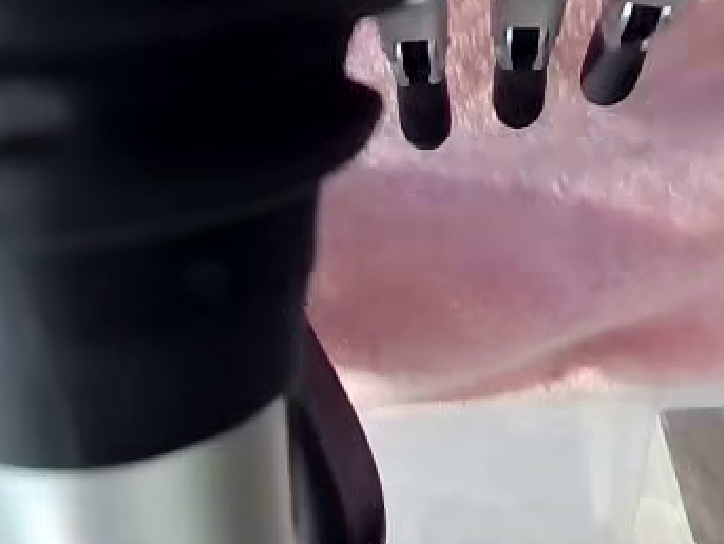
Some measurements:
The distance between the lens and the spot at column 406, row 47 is 0.14 m.
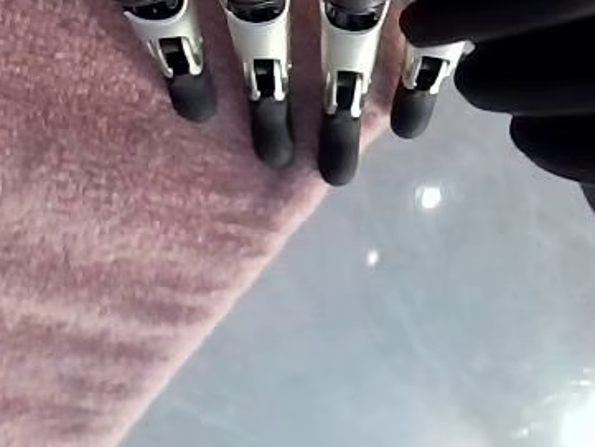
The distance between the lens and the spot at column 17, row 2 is 0.12 m.
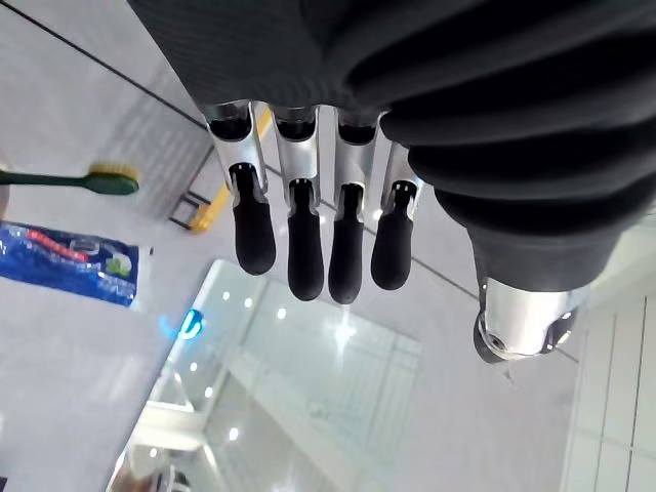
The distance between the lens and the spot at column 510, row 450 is 1.06 m.
